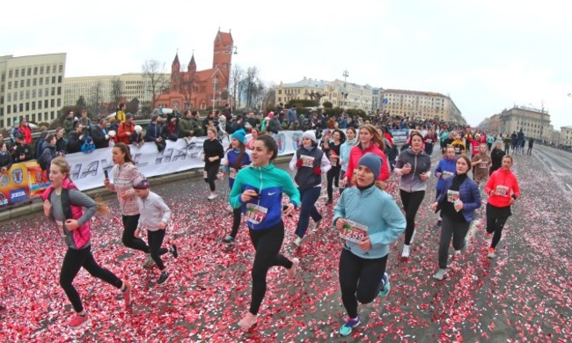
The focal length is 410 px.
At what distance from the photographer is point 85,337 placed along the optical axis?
4477 millimetres

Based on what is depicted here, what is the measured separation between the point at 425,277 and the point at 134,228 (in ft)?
13.9

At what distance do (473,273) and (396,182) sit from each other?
8304mm

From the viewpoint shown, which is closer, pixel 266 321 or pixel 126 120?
pixel 266 321

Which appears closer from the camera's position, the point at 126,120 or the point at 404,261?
the point at 404,261

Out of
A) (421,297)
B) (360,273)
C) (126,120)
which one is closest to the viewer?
(360,273)

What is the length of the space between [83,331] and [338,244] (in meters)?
4.14

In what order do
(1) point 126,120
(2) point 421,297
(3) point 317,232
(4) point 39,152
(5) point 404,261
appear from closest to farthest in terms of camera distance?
1. (2) point 421,297
2. (5) point 404,261
3. (3) point 317,232
4. (4) point 39,152
5. (1) point 126,120

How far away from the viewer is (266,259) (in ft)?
13.9

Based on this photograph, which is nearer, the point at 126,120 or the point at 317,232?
the point at 317,232

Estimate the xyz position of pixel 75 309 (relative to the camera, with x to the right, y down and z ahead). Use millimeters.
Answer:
(-2395, 1565, 4648)

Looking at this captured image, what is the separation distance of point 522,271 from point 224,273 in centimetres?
465

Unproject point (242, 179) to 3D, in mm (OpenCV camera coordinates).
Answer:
(-472, 91, 4434)

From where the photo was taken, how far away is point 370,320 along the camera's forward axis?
4.64 metres

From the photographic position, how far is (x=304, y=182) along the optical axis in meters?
7.01

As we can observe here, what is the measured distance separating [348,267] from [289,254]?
2726 millimetres

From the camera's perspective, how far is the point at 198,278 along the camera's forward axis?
231 inches

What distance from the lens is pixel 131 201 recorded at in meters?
5.83

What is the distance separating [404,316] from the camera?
4.76 metres

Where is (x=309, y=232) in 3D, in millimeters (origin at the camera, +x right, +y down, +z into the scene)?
(447, 1173, 7844)

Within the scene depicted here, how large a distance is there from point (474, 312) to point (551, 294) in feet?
5.27

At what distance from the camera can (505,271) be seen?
640 cm

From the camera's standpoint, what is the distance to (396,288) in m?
5.50
